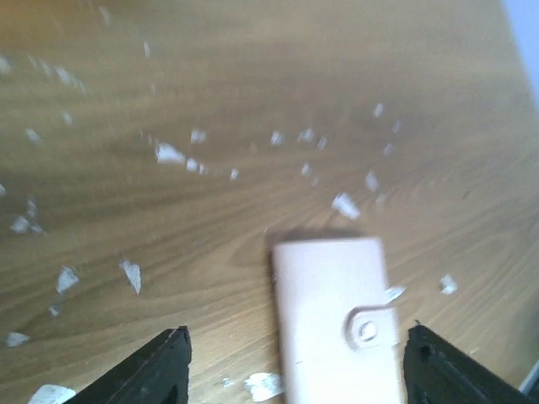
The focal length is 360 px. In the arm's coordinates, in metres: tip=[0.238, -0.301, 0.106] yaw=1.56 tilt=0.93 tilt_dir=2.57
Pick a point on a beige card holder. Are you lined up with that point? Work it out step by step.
Beige card holder: pixel (337, 322)
Going straight down, the gripper lands at: (185, 344)
Offset right in the picture ≈ 0.077 m
Offset up in the picture ≈ 0.010 m
Picture right, in the arm's axes = (cos(yaw), sin(yaw)) = (cos(1.56), sin(1.56)) = (0.011, 1.000)
Picture up, in the arm's axes = (-sin(yaw), cos(yaw)) = (-1.000, 0.011)
Move = offset right × picture right + offset up × picture up = 0.077 × (0.011, 1.000) + 0.010 × (-1.000, 0.011) = (-0.009, 0.077) m
New position = tip + move = (0.238, -0.301) + (-0.009, 0.077) = (0.229, -0.224) m
Distance to move = √((-0.009)² + 0.077²) = 0.078 m
Lined up (within 0.02 m)? 0.078 ≥ 0.02, so no
